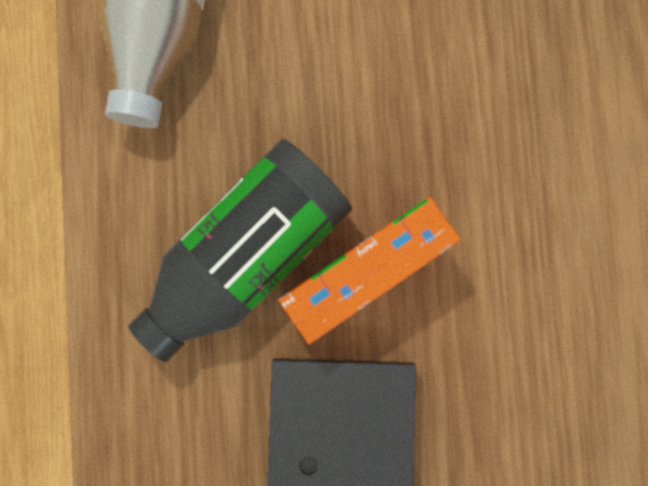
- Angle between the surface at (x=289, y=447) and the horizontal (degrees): 0°
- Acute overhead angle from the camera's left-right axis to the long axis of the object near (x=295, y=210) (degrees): 45°
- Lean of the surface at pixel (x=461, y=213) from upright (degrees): 90°
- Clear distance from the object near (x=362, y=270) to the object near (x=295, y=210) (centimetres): 0.8 cm
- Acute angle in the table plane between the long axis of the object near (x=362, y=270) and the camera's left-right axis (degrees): 34°
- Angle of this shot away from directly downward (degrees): 5°
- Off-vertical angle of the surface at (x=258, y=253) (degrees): 66°
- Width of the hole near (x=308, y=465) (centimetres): 1.1 cm
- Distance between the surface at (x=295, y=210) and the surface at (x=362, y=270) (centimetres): 4.7 cm
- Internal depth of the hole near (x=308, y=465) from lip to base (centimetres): 0.5 cm
